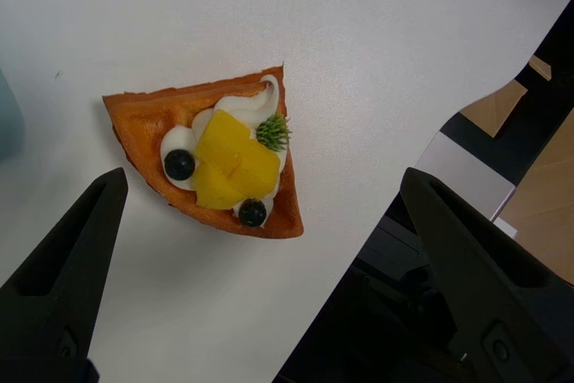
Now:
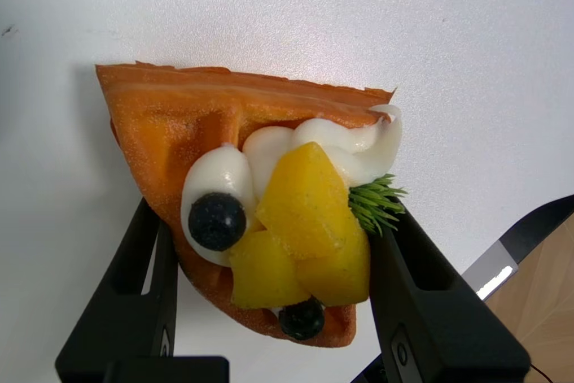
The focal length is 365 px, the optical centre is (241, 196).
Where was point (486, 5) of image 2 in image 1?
[310, 13]
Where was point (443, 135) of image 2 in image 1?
[316, 90]
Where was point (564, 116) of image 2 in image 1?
[395, 60]
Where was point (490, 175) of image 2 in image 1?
[359, 108]
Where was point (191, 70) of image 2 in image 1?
[156, 90]
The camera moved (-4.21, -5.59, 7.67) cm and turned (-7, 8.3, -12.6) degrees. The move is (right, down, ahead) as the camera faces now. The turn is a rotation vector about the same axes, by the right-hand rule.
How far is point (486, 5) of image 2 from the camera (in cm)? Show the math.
Same point in image 1: (310, 13)
Lens distortion: small
Without the rotation = (310, 13) rotated by (7, -8.3, 12.6) degrees = (304, -26)
Parallax in x = 304 - 486 = -182 px
Pixels from centre = 304 - 241 = 63 px
Depth = (focal length · move right - pixels from centre · move ahead) / parallax = (365 · (-4.21) - 63 · 7.67) / (-182) = (-1536.65 - 483.21) / (-182) = -2019.86 / (-182) = 11.1 cm
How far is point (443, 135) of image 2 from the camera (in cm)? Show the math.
Same point in image 1: (316, 90)
Lens distortion: small
Without the rotation = (316, 90) rotated by (7, -8.3, 12.6) degrees = (291, 57)
Parallax in x = 291 - 443 = -152 px
Pixels from centre = 291 - 241 = 50 px
Depth = (focal length · move right - pixels from centre · move ahead) / parallax = (365 · (-4.21) - 50 · 7.67) / (-152) = (-1536.65 - 383.5) / (-152) = -1920.15 / (-152) = 12.6 cm
